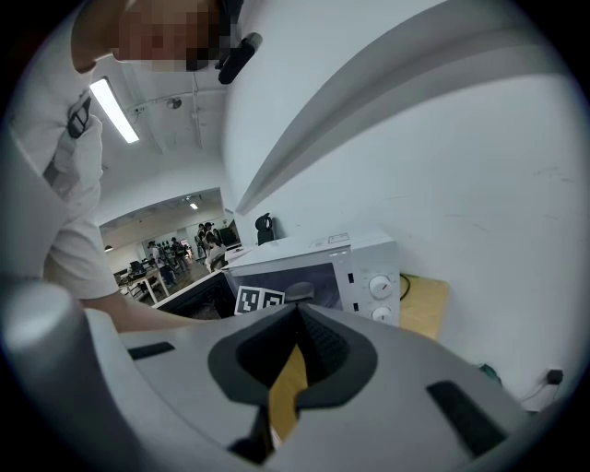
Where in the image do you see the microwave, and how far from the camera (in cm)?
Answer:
323,272, 59.0 cm
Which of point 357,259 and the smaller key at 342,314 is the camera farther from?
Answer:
I can't find the smaller key in this picture.
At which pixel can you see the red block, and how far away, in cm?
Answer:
I can't tell, because I don't see any red block.
